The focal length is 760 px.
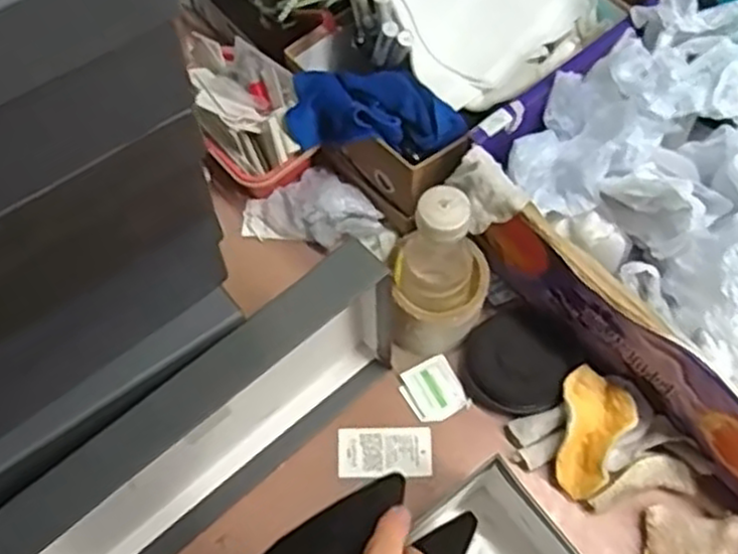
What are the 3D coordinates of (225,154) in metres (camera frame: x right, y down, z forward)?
(-0.139, -0.118, 0.734)

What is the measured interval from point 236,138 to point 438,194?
0.850ft

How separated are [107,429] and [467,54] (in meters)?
0.45

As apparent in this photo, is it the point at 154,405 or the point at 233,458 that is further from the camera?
the point at 233,458

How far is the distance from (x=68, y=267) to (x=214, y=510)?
1.061 ft

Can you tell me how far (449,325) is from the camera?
0.65 meters

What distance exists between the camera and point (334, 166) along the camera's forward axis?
2.490 feet

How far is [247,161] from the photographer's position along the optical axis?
740mm

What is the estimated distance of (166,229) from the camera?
407 millimetres

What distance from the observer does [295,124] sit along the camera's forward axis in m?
0.69

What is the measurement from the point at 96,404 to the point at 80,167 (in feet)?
0.67

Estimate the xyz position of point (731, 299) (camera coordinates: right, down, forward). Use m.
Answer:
(0.246, 0.015, 0.516)

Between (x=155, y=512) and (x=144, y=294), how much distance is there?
0.837 feet

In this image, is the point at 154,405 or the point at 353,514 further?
the point at 154,405

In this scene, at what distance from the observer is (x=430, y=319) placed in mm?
639

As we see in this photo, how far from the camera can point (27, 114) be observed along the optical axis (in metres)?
0.29

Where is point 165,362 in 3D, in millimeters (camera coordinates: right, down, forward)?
(-134, 56, 499)

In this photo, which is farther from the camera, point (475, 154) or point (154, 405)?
point (475, 154)

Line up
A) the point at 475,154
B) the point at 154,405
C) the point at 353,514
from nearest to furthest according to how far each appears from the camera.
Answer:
the point at 353,514 → the point at 154,405 → the point at 475,154

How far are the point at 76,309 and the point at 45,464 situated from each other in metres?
0.12

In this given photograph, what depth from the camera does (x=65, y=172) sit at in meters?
0.33

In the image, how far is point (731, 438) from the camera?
58.0cm

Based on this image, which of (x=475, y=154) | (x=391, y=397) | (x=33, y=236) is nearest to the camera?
(x=33, y=236)
